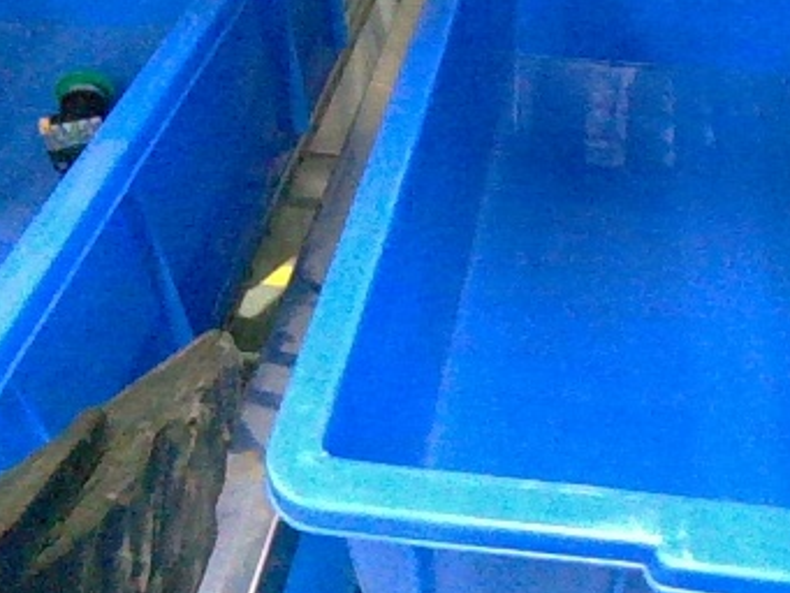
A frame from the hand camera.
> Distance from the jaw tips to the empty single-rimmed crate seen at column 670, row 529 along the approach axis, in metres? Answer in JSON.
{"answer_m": 0.093}
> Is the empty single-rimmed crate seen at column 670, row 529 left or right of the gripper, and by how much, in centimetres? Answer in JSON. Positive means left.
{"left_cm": -2.9}
